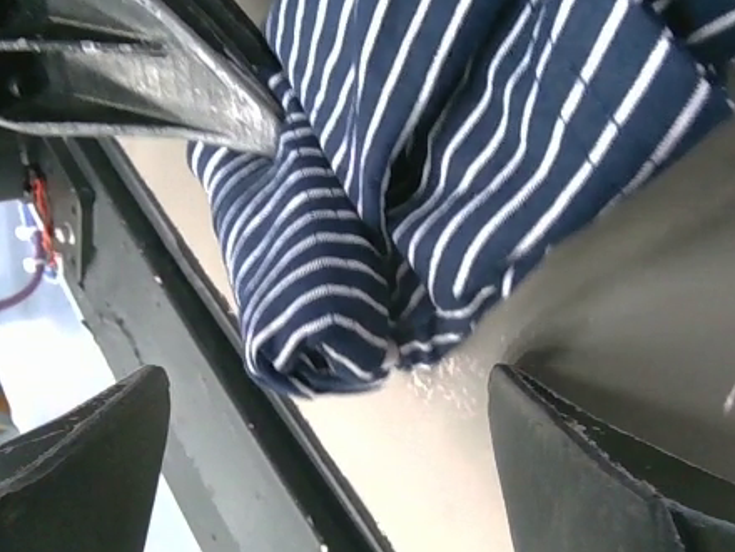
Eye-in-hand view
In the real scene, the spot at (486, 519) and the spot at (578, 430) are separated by 7.4 cm, point to point.
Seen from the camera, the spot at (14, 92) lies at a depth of 17.0 cm.
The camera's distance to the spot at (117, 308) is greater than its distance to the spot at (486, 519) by 19.7 cm.
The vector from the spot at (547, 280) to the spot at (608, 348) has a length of 1.8 cm.
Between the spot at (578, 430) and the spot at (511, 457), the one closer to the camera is the spot at (578, 430).
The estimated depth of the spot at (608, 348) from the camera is 12.8 cm.
